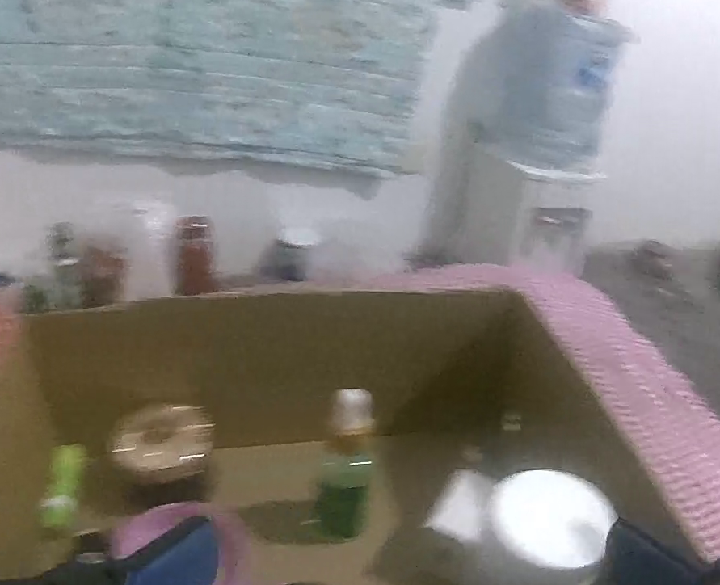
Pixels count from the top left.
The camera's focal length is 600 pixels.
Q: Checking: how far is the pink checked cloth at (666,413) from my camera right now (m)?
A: 0.430 metres or so.
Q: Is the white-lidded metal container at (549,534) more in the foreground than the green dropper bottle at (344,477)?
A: Yes
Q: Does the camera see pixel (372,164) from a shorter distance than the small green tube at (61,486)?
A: No
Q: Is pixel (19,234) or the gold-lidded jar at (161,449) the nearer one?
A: Pretty sure it's the gold-lidded jar at (161,449).
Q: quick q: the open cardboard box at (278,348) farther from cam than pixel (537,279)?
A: No
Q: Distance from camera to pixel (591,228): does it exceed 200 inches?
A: No
